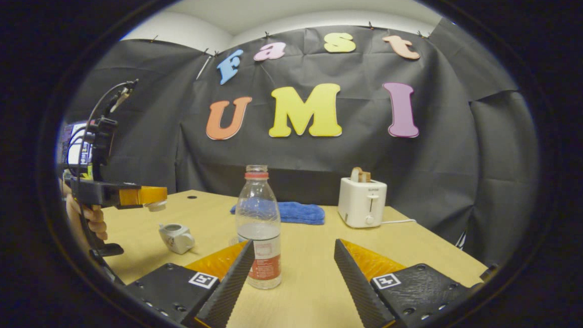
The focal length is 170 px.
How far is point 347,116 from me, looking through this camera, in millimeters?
around 699 mm

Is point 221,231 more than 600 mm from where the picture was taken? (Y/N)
N

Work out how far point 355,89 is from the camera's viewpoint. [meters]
around 0.68 m

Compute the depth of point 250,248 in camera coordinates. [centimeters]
around 13 cm

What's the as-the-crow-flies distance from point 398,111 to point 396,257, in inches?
around 26 in

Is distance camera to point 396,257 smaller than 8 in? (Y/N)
N

